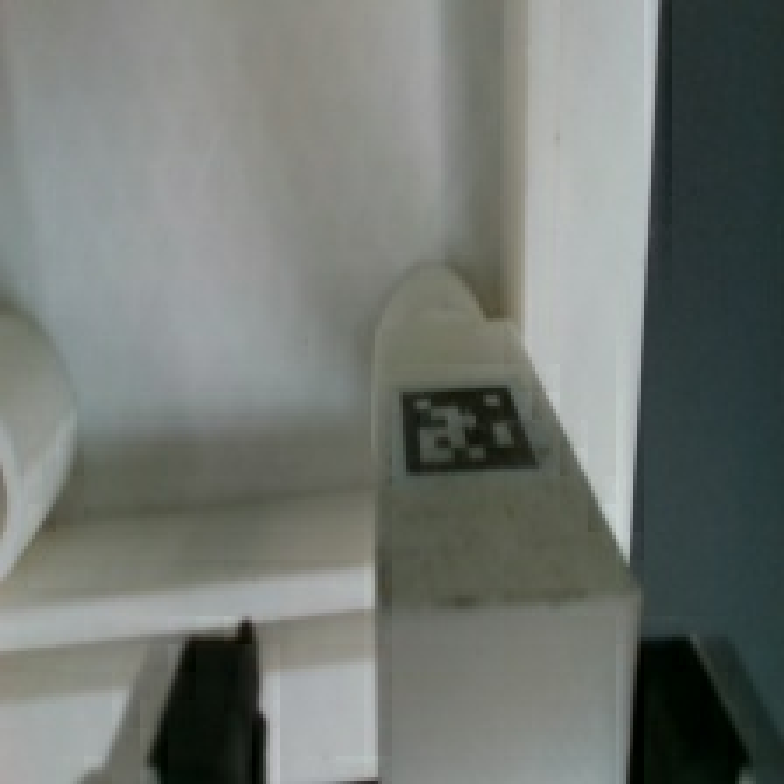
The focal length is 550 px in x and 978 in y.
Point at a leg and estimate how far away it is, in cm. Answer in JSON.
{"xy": [491, 526], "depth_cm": 7.7}
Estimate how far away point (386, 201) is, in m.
0.146
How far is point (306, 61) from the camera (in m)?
0.140
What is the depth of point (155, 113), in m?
0.141
